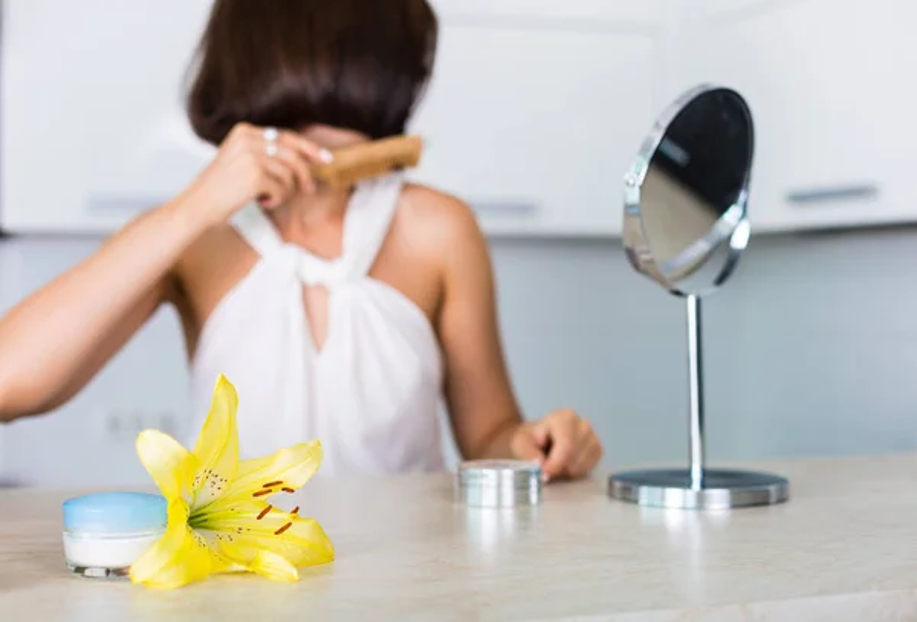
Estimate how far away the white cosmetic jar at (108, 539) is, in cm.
72.9
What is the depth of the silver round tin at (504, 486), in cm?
104.7
